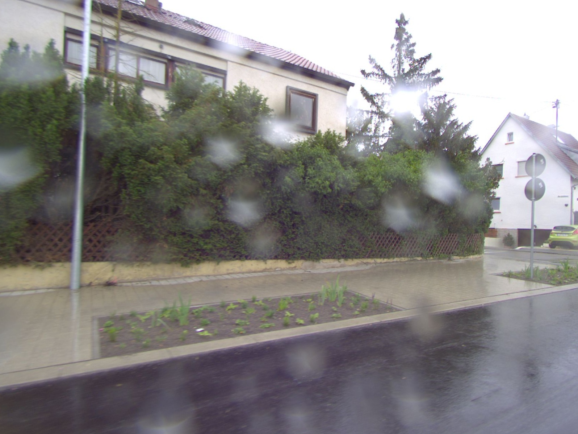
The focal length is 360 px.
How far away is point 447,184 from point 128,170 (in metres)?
9.13

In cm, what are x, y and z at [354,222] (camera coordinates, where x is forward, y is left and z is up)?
(1022, -190, -14)

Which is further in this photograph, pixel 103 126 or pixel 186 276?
pixel 186 276

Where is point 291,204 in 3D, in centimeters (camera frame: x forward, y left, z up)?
(898, -8, 30)

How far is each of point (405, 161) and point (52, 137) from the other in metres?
9.47

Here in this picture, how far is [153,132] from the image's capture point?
696 centimetres

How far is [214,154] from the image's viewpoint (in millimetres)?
8123

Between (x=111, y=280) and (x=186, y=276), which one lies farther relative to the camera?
(x=186, y=276)

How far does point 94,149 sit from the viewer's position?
740cm

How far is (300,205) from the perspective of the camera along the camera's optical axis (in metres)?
9.05

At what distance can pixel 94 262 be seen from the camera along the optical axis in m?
7.41

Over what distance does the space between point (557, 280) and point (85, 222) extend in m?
11.7

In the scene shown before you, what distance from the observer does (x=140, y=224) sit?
7.40m

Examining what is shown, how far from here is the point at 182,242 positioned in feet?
26.6

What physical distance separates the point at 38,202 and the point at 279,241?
5.19 metres

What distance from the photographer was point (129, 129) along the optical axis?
7.05 m

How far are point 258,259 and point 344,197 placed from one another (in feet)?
9.01

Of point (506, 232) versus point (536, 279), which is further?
point (506, 232)

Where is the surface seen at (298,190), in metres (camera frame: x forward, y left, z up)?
(8.68, -0.25, 0.61)

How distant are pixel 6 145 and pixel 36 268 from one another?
2249 millimetres

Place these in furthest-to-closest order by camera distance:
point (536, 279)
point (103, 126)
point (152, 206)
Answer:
point (536, 279), point (152, 206), point (103, 126)

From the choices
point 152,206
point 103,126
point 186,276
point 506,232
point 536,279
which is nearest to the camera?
point 103,126

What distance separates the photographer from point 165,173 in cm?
713
